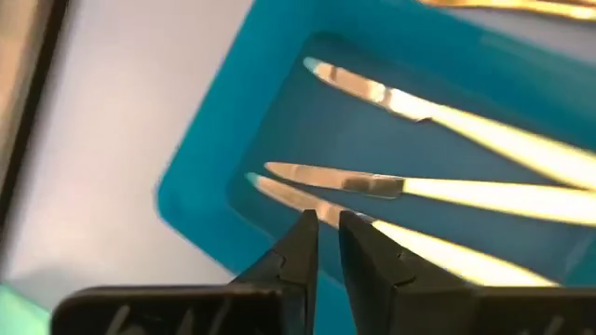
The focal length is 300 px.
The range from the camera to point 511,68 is 16.5 centimeters.
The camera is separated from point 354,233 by 8.6 centimeters.
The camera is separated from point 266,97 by 23.4 centimeters.
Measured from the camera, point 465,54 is 17.3 centimeters away.
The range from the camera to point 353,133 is 21.9 centimeters.
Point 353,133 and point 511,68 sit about 10.0 centimeters from each other.
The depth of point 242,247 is 20.1 centimeters.
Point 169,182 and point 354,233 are 14.6 centimeters apart.
